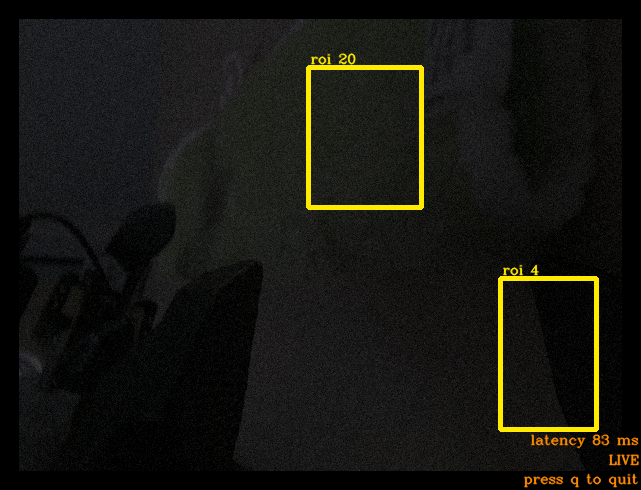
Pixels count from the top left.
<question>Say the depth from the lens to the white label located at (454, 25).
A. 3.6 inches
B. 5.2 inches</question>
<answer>A</answer>
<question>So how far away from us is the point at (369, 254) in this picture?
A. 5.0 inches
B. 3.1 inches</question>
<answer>A</answer>
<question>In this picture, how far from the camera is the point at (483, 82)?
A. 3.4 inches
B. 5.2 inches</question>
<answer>A</answer>
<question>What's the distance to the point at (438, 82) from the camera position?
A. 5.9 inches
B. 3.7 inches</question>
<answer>B</answer>
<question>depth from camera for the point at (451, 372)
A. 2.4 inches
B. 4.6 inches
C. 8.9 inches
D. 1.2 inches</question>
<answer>B</answer>
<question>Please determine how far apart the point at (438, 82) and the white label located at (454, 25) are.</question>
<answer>0.4 inches.</answer>
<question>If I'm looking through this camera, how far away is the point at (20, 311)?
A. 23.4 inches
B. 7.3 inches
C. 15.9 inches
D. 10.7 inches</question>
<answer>D</answer>
